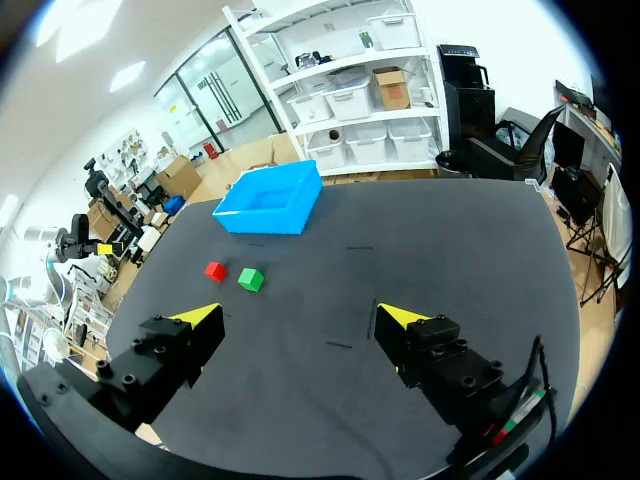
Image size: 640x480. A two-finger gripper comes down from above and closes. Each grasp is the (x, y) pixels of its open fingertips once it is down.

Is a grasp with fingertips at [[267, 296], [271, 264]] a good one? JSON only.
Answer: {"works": false, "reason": "misses"}

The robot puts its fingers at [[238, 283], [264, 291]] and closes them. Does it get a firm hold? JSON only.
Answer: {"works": true}

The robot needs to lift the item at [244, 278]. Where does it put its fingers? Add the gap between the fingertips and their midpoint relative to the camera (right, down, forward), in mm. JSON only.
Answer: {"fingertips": [[250, 297], [257, 267]], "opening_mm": 64, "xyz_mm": [-98, 87, 367]}

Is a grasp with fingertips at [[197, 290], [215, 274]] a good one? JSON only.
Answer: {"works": false, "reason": "finger_hits_object"}

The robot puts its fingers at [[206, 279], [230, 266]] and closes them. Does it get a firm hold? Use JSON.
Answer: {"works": true}

